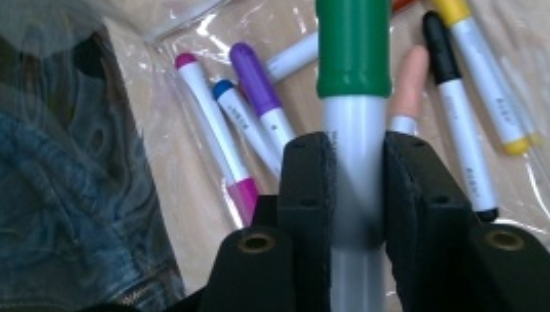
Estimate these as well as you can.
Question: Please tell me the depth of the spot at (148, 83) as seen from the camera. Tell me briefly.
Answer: About 301 mm from the camera.

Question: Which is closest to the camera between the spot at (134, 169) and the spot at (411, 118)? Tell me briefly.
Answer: The spot at (411, 118), by the look of it.

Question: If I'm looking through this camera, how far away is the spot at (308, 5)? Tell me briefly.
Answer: Looks like 290 mm.

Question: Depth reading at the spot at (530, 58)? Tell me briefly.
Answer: It's about 270 mm away.

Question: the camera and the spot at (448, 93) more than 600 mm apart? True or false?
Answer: False

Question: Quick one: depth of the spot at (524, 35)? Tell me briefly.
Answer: 272 mm.

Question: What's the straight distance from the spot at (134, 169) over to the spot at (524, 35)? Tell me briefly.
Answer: It's about 279 mm.

